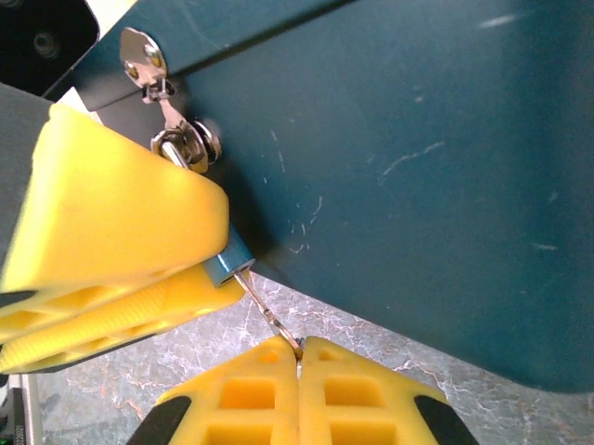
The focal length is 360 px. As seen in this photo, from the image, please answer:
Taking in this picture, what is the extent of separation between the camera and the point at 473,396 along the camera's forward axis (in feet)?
0.407

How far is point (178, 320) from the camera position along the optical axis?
0.101 m

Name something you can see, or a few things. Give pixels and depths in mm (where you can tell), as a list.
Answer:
- silver shackle (186,144): 85 mm
- key (267,313)

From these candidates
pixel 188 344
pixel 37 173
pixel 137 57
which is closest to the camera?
pixel 37 173

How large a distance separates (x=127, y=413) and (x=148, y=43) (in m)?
0.271

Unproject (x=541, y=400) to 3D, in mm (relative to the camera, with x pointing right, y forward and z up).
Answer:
(75, 112, -56)

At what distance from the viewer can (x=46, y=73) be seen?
0.413ft

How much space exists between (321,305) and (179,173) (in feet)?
0.416

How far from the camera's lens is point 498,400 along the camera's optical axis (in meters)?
0.119

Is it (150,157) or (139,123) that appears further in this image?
(139,123)

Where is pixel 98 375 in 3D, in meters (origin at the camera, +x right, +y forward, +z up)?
(-0.176, 0.313, -0.136)

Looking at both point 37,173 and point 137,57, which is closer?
point 37,173

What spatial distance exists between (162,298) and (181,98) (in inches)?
1.90

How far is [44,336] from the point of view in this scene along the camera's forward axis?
0.277ft

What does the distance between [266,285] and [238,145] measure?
0.146m

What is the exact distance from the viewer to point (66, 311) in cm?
6.9

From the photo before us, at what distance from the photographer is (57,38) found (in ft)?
0.407

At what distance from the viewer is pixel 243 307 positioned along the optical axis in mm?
222
